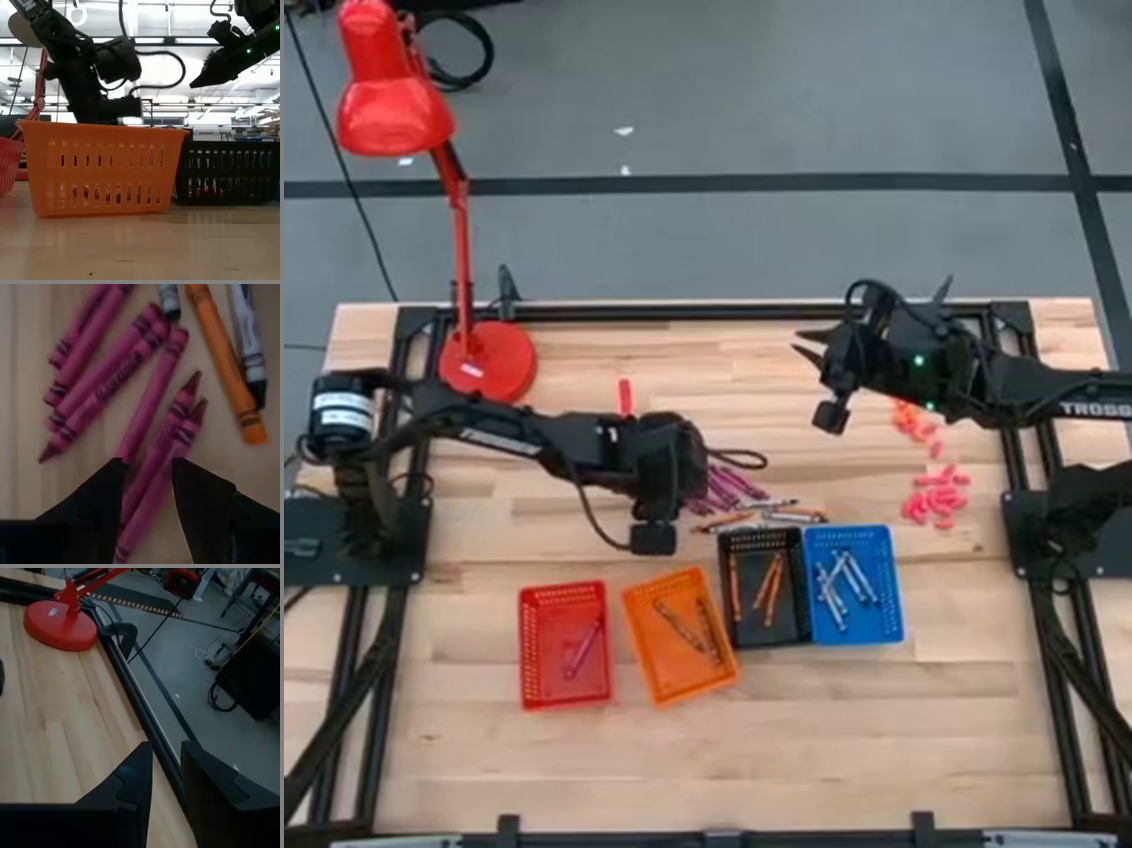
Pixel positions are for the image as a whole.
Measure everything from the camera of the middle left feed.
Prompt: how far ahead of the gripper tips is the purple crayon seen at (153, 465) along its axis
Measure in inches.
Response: approximately 0.2 in

